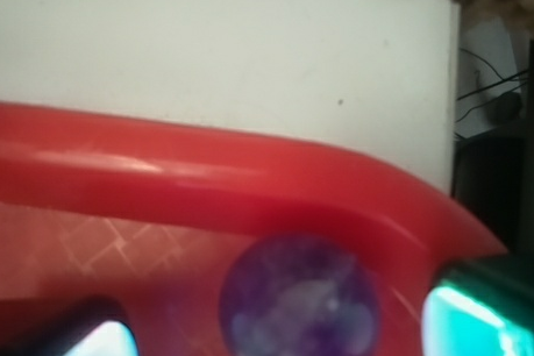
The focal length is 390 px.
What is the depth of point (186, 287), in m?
0.078
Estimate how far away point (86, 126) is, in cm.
6.5
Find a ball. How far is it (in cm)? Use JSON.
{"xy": [299, 317], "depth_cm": 5.7}
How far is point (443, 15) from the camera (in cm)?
9.2
